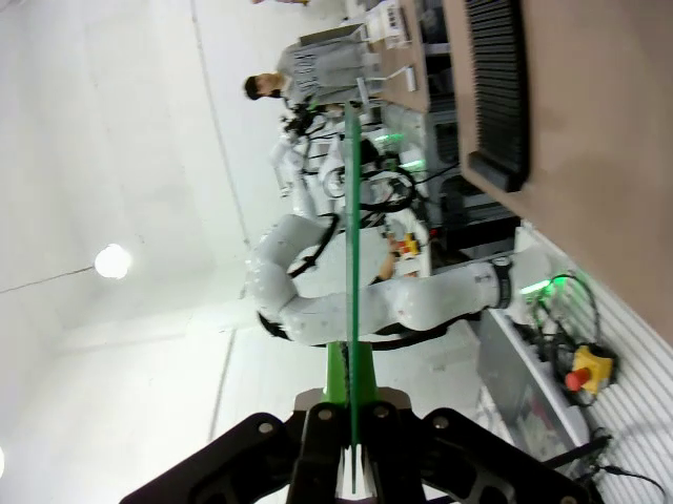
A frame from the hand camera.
If I'm looking through this camera, how far away is the surface at (455, 335)? Use a full sentence.
The surface at (455, 335) appears at a camera distance of 3.71 m.
What is the depth value of the surface at (107, 387)? Use a full sentence.
From where the picture was taken, the surface at (107, 387) is about 3.62 m away.
Report the depth value at the surface at (187, 160). Use a full sentence.
In camera coordinates, the surface at (187, 160) has a depth of 4.84 m.
Of the two, the surface at (38, 108) and the surface at (330, 68), which is closest to the camera? Use a full sentence.
Measured from the camera, the closer of the surface at (38, 108) and the surface at (330, 68) is the surface at (330, 68).
Depth estimate for the surface at (142, 363), please. Use a full sentence.
From where the picture was taken, the surface at (142, 363) is about 3.95 m away.
how far is the surface at (240, 216) from the surface at (142, 363) in real life
Use a full sentence.
The segment joining the surface at (142, 363) and the surface at (240, 216) has a length of 2.51 m.
Say the depth of the surface at (240, 216). Use a full sentence.
The range from the camera to the surface at (240, 216) is 5.38 m.
